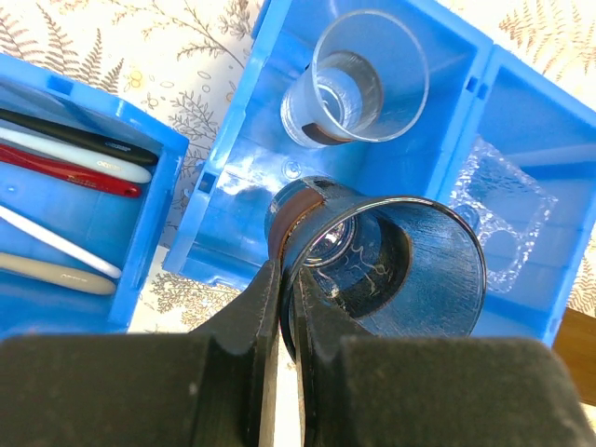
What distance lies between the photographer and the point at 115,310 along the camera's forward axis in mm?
255

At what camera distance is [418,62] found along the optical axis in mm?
243

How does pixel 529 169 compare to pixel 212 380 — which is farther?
pixel 529 169

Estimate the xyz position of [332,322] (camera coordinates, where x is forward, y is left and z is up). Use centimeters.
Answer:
(8.5, -1.0, -2.2)

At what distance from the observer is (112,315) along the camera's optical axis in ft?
0.836

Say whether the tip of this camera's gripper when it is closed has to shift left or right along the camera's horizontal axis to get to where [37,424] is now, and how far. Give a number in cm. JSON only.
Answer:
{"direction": "left", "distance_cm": 1.9}

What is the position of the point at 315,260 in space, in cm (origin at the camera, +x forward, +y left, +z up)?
(20.5, -1.4, -1.9)

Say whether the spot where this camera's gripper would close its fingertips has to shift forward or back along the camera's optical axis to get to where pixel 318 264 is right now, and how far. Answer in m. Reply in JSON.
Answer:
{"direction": "forward", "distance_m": 0.055}

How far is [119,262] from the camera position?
29.8 cm

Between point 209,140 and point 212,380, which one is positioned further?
point 209,140

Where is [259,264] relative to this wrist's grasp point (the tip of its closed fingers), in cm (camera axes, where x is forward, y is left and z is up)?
(18.5, 2.7, -1.6)

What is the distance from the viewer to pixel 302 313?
0.302 ft

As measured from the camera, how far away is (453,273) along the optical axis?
154mm

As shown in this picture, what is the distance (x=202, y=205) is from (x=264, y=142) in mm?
135

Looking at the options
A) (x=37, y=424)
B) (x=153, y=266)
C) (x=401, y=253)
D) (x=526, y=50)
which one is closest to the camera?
(x=37, y=424)

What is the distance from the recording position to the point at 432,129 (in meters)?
0.266

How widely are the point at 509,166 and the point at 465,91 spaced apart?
0.290ft

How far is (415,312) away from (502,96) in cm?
22.3

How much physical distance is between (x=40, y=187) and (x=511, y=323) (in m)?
0.407

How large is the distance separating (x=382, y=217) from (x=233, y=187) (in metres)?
0.170

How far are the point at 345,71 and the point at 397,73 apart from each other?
0.046 metres

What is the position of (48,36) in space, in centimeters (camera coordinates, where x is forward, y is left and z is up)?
(27.7, 18.6, 14.6)

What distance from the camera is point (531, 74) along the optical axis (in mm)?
267

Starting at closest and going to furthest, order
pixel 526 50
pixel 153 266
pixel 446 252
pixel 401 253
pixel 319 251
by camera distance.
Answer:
pixel 446 252 < pixel 401 253 < pixel 319 251 < pixel 153 266 < pixel 526 50

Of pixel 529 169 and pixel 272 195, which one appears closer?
pixel 272 195

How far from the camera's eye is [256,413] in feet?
0.237

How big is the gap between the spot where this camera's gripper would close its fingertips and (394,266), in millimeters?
63
